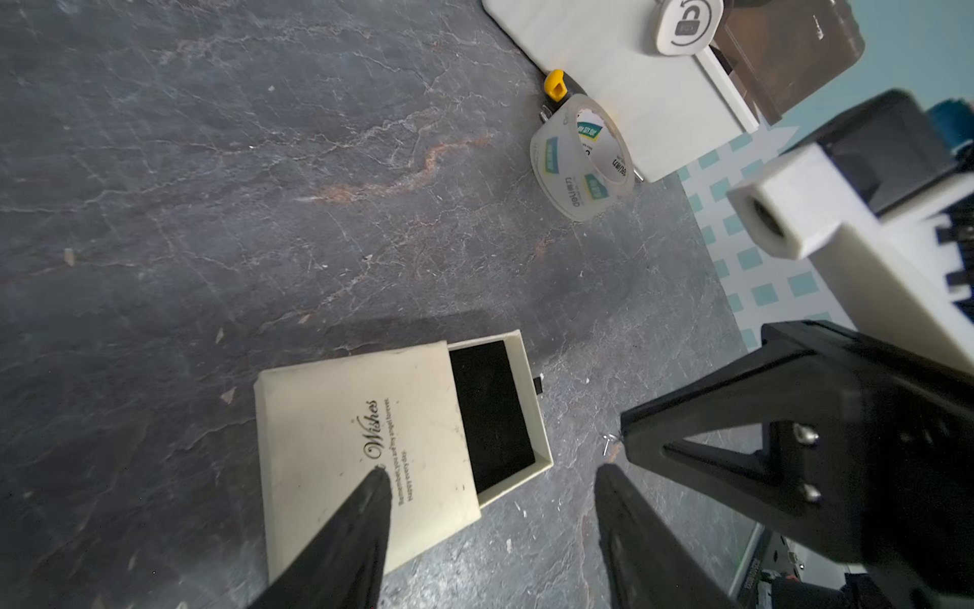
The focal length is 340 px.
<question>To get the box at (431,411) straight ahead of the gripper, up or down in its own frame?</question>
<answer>down</answer>
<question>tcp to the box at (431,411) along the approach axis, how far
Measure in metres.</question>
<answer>0.056</answer>
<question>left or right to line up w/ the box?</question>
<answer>left</answer>
